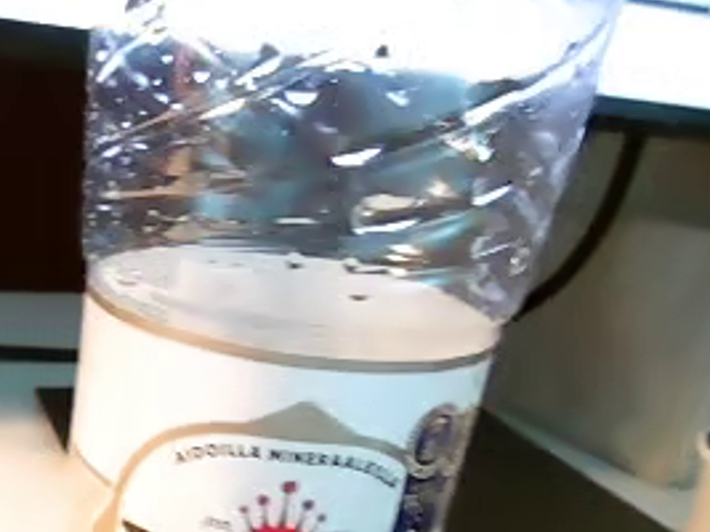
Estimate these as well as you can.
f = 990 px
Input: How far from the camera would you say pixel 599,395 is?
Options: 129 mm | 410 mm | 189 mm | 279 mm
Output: 410 mm
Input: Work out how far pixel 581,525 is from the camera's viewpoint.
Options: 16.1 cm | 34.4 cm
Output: 34.4 cm
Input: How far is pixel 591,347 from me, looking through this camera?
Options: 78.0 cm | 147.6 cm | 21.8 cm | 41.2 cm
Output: 41.2 cm
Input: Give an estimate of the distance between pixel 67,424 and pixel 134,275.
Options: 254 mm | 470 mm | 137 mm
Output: 254 mm
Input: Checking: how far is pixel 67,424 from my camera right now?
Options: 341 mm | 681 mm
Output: 341 mm
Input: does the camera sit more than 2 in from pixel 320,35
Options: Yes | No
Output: Yes
